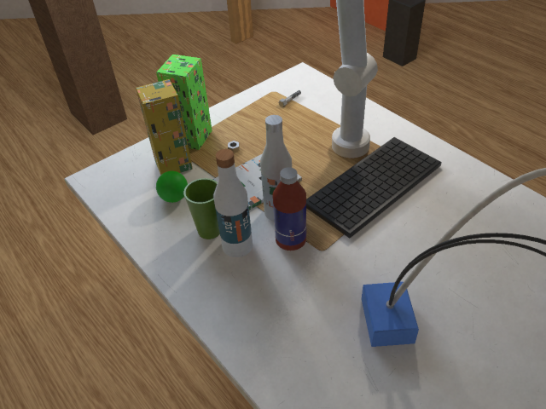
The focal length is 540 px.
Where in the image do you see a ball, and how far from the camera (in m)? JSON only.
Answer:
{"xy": [171, 187], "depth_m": 1.103}

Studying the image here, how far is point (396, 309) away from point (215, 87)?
2.137 m

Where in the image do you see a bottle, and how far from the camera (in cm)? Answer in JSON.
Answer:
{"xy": [289, 211], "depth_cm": 96.0}

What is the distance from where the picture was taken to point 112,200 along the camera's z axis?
116.2cm

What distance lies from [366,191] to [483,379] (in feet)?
1.417

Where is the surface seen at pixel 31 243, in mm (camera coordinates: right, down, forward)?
(-935, 150, 2083)

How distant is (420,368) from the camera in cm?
85.5

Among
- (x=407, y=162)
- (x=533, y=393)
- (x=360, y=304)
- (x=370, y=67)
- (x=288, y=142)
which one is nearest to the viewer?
(x=533, y=393)

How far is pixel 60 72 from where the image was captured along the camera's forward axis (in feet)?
8.087

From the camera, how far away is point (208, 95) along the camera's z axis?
2756mm

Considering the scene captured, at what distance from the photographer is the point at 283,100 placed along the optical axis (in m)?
1.365

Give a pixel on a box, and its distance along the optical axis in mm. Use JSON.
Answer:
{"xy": [189, 96], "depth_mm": 1165}

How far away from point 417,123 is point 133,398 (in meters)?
1.706

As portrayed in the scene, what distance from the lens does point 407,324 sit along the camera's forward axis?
0.859 m

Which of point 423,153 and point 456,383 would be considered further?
point 423,153

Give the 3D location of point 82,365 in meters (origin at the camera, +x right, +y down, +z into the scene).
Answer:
(-0.602, 0.508, 1.702)

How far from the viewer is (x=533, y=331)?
89.2 cm

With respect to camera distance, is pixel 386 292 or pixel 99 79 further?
pixel 99 79

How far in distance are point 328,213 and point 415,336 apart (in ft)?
1.020

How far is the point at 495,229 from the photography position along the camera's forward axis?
41.47 inches

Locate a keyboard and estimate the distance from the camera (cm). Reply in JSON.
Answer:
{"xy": [371, 186], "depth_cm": 112.9}
